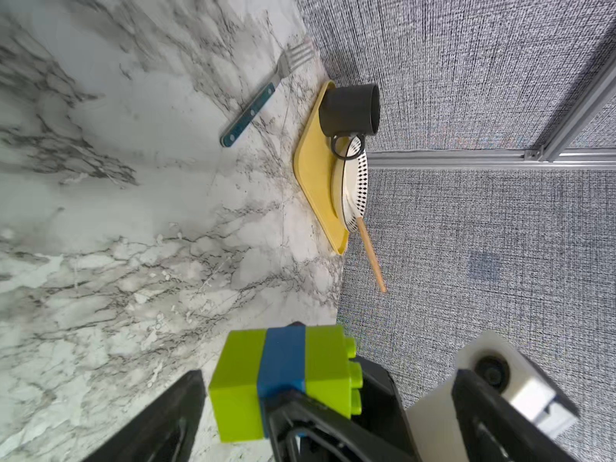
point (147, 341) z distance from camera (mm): 223
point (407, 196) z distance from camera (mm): 745
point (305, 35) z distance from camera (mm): 402
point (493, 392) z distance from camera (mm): 74
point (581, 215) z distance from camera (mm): 579
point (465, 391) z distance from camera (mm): 82
